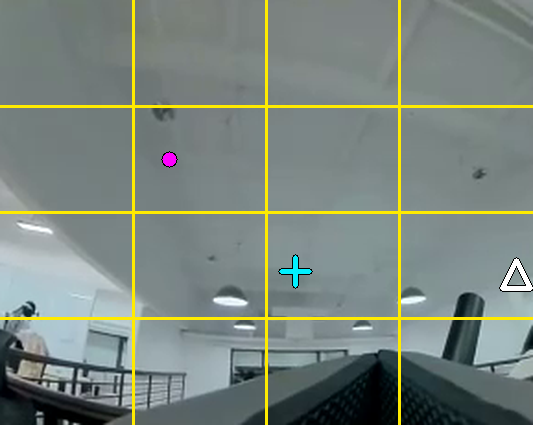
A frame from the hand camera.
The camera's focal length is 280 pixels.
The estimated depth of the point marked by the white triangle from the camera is 2.89 m.
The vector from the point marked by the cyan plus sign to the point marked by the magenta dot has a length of 3.51 m.
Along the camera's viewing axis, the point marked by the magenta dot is 3.82 m out.
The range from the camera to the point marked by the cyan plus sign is 6.05 m.
